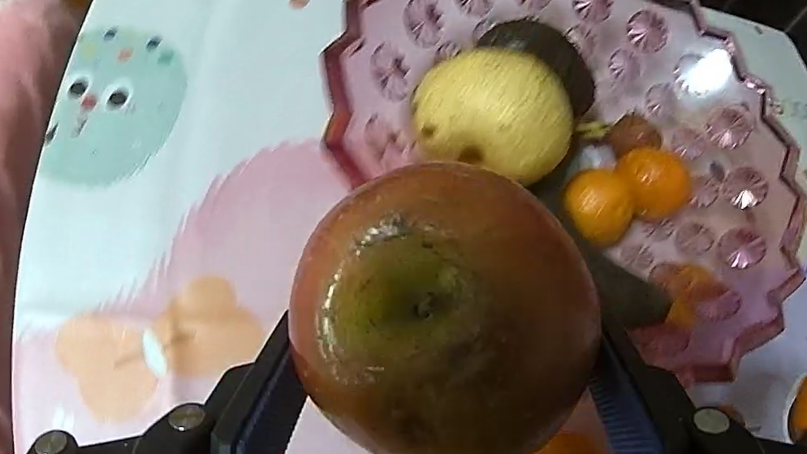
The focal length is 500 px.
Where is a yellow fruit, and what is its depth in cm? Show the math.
Pixel: (493, 110)
Edge pixels: (416, 88), (572, 132)
Size in pixels = √((572 − 416)² + (132 − 88)²) = 162 px
Actual size ≈ 7.1 cm
Distance from the camera = focal length × actual size ÷ size in pixels = 500 × 7.1 ÷ 162 = 21.9 cm
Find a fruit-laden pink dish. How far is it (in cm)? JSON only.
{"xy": [655, 58], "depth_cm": 30.9}
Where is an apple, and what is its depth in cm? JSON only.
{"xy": [443, 311], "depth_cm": 8.1}
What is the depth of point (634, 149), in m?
0.279
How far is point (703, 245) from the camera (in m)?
0.261
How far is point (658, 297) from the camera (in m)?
0.209
